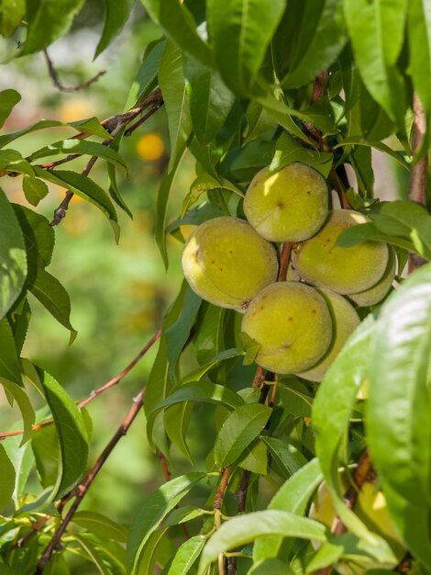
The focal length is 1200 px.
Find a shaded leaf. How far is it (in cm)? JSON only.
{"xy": [53, 298], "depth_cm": 64.6}
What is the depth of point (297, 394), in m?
0.632
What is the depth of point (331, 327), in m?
0.606
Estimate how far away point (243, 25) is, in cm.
43.9
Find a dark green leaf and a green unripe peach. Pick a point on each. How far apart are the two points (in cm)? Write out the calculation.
Dark green leaf: at (66, 434), depth ~ 64.4 cm
Green unripe peach: at (228, 262), depth ~ 62.5 cm
Gap in the image plane ~ 12.6 cm
Depth gap = 64.4 - 62.5 = 1.9 cm
Distance = sqrt(gap in the image plane**2 + depth gap**2) = sqrt(12.6**2 + 1.9**2) = 12.7 cm
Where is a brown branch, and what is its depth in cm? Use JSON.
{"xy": [90, 480], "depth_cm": 73.9}
